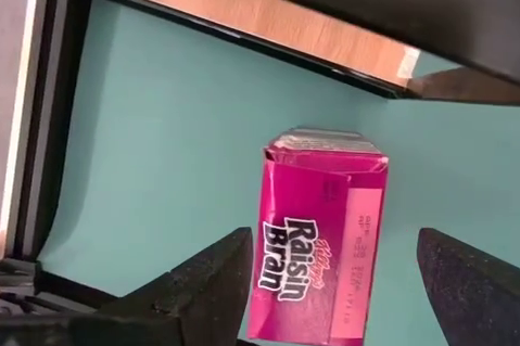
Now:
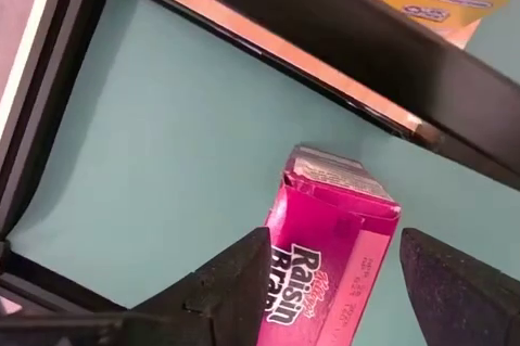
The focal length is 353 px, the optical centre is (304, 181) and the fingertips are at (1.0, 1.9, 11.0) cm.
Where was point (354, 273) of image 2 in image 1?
[354, 234]
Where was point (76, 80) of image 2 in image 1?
[74, 99]
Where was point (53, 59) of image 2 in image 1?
[48, 83]
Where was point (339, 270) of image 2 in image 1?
[337, 235]
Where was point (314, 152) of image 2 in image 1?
[309, 131]
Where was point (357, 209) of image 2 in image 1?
[343, 169]
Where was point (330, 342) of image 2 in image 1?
[346, 308]
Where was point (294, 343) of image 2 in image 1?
[311, 317]
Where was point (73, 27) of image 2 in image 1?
[61, 48]
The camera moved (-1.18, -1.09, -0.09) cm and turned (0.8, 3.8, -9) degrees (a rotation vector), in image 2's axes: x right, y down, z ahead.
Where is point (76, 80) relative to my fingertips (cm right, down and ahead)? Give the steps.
Same point in image 1: (74, 99)
Lens distortion: small
Without the rotation = (74, 99) rotated by (-0.8, -3.8, 9) degrees = (56, 62)
Disparity in x = 56 - 76 = -20 px
Pixels from centre = 56 - 304 = -248 px
Depth = (focal length × move right - pixels from centre × move ahead) / disparity = (353 × (-1.18) - (-248) × (-0.09)) / (-20) = (-416.54 - 22.32) / (-20) = -438.86 / (-20) = 21.9 cm
Right of the camera ≈ -14.4 cm
Down from the camera ≈ -6.3 cm
From the fingertips = (right, down, depth) - fingertips = (-14.4, -6.3, 21.9) - (1.0, 1.9, 11.0) = (-15.4, -8.2, 10.9) cm
Between the fingers? no
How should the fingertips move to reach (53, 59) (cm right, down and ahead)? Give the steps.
Same point in image 1: (48, 83)
Lens distortion: small
Without the rotation = (48, 83) rotated by (-0.8, -3.8, 9) degrees = (31, 41)
Disparity in x = 31 - 53 = -22 px
Pixels from centre = 31 - 304 = -273 px
Depth = (focal length × move right - pixels from centre × move ahead) / disparity = (353 × (-1.18) - (-273) × (-0.09)) / (-22) = (-416.54 - 24.57) / (-22) = -441.11 / (-22) = 20.1 cm
Right of the camera ≈ -14.5 cm
Down from the camera ≈ -7.1 cm
From the fingertips = (right, down, depth) - fingertips = (-14.5, -7.1, 20.1) - (1.0, 1.9, 11.0) = (-15.5, -9.0, 9.1) cm
Between the fingers? no
